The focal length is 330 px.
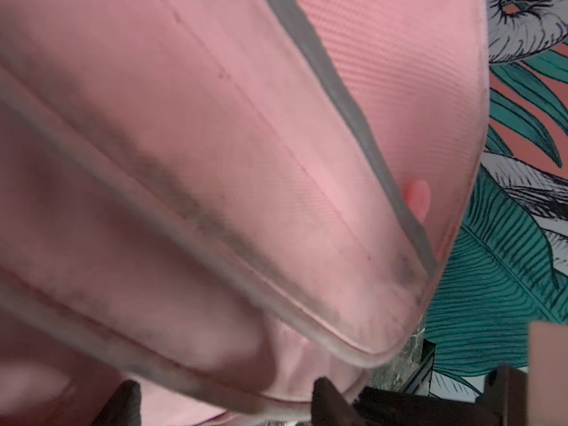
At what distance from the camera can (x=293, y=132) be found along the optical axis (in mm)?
81

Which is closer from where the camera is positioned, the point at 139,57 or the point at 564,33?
the point at 139,57

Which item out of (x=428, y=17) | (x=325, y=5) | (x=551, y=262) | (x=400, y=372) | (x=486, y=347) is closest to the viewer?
(x=325, y=5)

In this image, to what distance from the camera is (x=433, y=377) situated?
73.9 centimetres

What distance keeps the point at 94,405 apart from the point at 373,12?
133 millimetres

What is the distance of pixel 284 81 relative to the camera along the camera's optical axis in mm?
75

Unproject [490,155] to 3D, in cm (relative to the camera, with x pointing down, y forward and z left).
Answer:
(-9.3, 64.8, -34.8)

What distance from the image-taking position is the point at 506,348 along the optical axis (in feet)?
2.165

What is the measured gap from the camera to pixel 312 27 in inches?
3.23

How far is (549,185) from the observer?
60.8 cm

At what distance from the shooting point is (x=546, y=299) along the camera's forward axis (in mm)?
623

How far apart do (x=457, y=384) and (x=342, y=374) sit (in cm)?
69.4

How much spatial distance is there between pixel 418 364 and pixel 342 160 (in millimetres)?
662

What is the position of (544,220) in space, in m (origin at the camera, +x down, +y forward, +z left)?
(0.010, 0.615, -0.406)

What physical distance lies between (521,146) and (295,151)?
0.665 metres

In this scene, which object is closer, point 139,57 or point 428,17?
point 139,57

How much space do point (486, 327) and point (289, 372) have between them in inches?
26.60

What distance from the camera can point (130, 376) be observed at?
85 mm

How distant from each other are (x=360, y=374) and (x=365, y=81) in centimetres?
11.7

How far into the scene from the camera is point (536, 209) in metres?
0.619

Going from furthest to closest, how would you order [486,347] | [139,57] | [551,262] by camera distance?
1. [486,347]
2. [551,262]
3. [139,57]

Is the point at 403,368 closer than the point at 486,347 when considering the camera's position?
Yes

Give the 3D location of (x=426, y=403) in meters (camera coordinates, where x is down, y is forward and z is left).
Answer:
(0.076, 0.156, -0.059)
